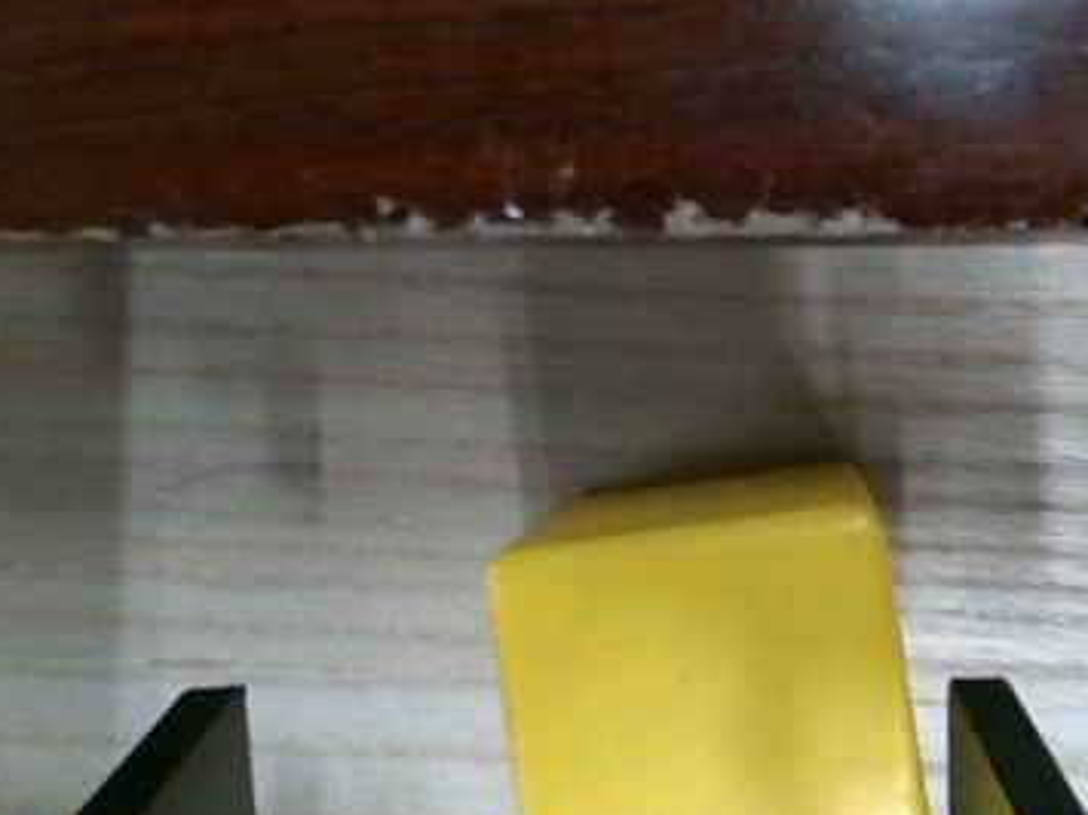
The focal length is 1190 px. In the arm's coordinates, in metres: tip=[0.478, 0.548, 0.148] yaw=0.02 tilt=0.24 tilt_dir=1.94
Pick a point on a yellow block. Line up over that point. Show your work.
Yellow block: at (712, 703)
Spot straight below the gripper: (600, 702)
Gap right in the image: about 0.016 m
Gap up in the image: about 0.005 m
Image right, in the arm's axes = (cos(yaw), sin(yaw)) = (cos(0.02), sin(0.02)) = (1.000, 0.020)
Image up, in the arm's axes = (-sin(yaw), cos(yaw)) = (-0.020, 1.000)
Move = gap right * image right + gap up * image up = 0.016 * (1.000, 0.020) + 0.005 * (-0.020, 1.000) = (0.016, 0.005) m
New position = tip + move = (0.478, 0.548) + (0.016, 0.005) = (0.494, 0.553) m
Distance to move = sqrt(0.016^2 + 0.005^2) = 0.017 m
Lined up before moving (within 0.02 m)? 0.017 < 0.02, so yes
